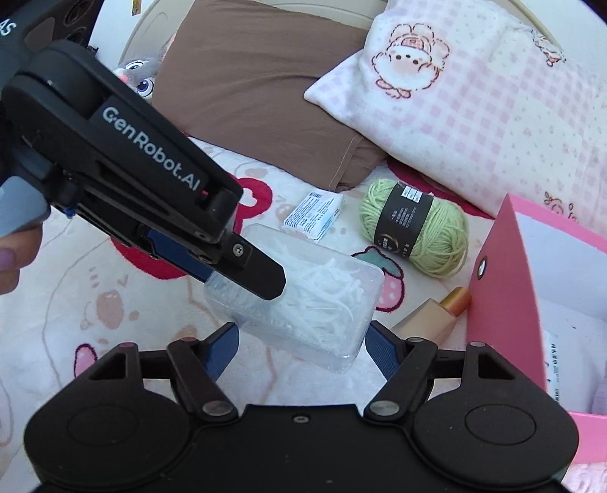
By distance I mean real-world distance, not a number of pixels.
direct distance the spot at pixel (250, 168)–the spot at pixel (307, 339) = 14.1 in
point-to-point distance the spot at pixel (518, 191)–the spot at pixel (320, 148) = 11.8 in
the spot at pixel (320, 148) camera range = 15.1 in
